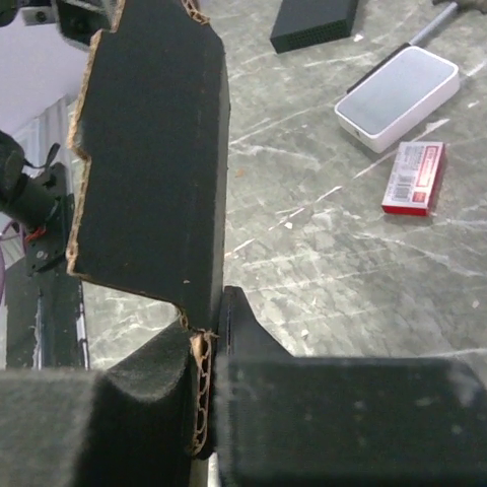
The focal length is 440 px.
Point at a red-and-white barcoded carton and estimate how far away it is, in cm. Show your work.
Location: (420, 156)
Opposite edges: (391, 171), (438, 184)
Apparent size = sqrt((438 - 391)^2 + (184 - 171)^2) = 49 px
True size: about 4.0 cm
Depth = focal length * true size / apparent size = 440 * 4.0 / 49 = 35.9 cm
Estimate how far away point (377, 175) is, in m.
0.41
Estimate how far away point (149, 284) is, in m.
0.09
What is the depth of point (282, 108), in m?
0.52
